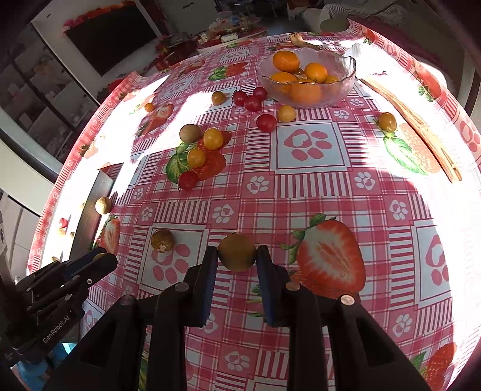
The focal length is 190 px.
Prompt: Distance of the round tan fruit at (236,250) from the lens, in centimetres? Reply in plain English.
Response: The estimated depth of the round tan fruit at (236,250) from the camera is 10.9 centimetres.

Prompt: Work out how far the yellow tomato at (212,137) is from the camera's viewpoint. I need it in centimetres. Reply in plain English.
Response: The distance between the lens and the yellow tomato at (212,137) is 18.8 centimetres.

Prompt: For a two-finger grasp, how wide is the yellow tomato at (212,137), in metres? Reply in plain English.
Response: The real width of the yellow tomato at (212,137) is roughly 0.022 metres.

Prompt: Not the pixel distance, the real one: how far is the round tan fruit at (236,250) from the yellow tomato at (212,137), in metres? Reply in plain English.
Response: The yellow tomato at (212,137) lies at a distance from the round tan fruit at (236,250) of about 0.129 metres.

